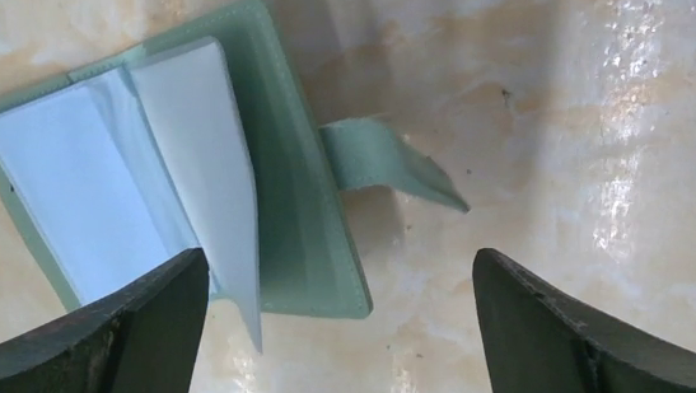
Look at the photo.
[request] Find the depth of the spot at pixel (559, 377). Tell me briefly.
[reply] Its depth is about 0.088 m.
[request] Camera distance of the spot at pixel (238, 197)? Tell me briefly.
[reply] 0.170 m from the camera.
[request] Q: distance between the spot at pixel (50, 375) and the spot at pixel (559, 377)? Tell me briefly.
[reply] approx 0.074 m
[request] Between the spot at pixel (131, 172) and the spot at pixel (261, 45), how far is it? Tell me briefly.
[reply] Around 0.075 m.
